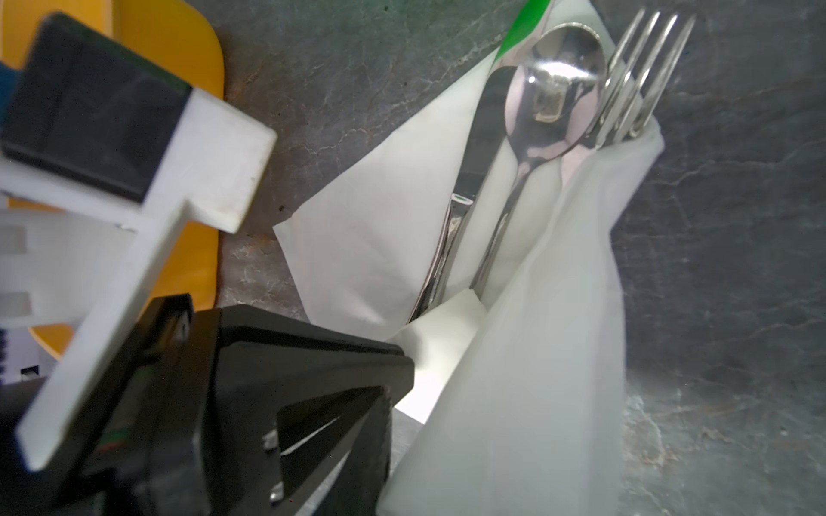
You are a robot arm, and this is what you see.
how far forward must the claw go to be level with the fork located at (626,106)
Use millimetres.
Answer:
60
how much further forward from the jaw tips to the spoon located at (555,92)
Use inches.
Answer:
2.8
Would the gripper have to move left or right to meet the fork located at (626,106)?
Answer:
right
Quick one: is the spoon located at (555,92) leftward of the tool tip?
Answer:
no
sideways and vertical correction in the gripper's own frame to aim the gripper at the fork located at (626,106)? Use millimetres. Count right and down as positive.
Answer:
(82, -83)
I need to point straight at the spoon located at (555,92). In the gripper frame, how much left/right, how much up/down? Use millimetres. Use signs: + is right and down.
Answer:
(58, -87)
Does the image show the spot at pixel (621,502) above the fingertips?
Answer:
no
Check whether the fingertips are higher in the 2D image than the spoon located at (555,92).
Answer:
no
